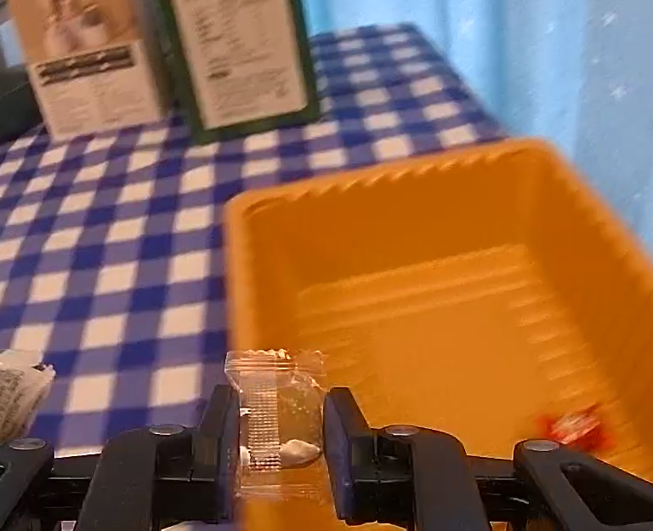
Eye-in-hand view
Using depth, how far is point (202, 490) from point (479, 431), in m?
Looks like 0.253 metres.
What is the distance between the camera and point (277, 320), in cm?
About 35.1 centimetres from the camera.
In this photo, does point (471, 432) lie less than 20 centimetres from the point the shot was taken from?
No.
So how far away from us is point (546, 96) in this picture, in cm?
I'd say 87.1 centimetres.
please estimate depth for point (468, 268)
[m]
It's 0.410 metres away.
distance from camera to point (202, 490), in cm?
Depth: 8.9 centimetres.
